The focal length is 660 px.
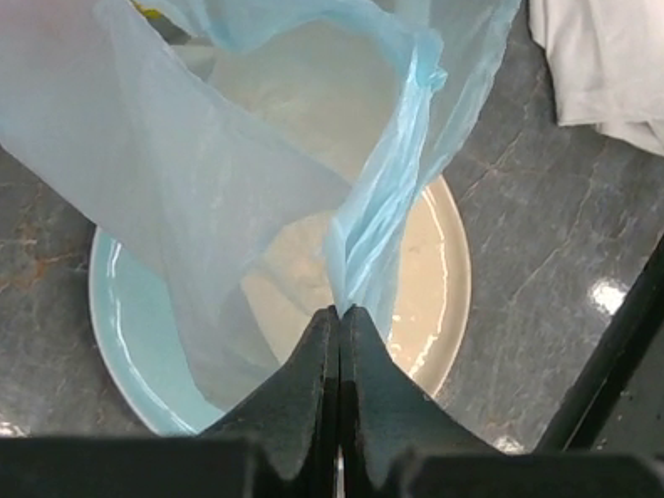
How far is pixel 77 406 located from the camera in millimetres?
318

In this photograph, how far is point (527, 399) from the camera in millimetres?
417

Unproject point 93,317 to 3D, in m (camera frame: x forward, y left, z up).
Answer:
(0.310, 0.112, -0.032)

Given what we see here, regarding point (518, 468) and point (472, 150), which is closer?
point (518, 468)

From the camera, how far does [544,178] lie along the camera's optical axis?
0.426 metres

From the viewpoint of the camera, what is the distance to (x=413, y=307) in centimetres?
37.8

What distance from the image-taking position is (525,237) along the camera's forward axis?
0.420m

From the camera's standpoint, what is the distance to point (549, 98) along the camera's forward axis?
43.0 centimetres

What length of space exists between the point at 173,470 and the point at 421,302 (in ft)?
1.161

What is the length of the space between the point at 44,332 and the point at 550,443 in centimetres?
31.6

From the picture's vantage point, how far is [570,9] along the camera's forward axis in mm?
420

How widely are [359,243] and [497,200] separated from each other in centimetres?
28.5

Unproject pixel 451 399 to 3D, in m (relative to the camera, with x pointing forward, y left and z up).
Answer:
(0.396, -0.072, -0.091)

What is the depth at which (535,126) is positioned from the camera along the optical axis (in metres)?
0.425

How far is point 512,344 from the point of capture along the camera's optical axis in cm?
41.4

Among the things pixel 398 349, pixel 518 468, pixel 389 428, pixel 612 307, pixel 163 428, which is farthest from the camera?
pixel 612 307

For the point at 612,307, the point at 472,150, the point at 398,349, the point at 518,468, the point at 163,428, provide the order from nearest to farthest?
the point at 518,468, the point at 163,428, the point at 398,349, the point at 472,150, the point at 612,307

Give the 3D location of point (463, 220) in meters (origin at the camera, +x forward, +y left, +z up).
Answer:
(0.402, -0.081, 0.018)

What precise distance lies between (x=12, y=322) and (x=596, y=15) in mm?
386

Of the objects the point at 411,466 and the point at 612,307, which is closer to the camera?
the point at 411,466

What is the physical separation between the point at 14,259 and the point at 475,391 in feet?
0.876

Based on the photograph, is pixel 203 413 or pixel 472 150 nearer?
pixel 203 413

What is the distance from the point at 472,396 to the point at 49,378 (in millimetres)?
238
